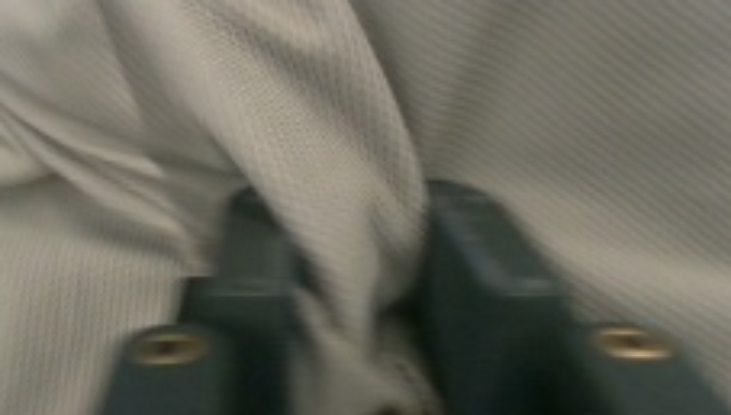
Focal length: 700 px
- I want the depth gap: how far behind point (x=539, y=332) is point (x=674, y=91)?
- 2.1 centimeters
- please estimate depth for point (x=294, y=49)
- 9.3 centimeters
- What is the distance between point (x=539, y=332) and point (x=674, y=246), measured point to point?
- 3.4 centimeters
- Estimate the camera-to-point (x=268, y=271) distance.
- 7.9 centimeters
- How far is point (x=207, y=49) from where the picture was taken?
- 9.2 centimeters
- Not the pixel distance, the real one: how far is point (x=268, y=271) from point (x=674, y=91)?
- 6.0 centimeters
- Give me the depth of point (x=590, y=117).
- 10.1 centimeters
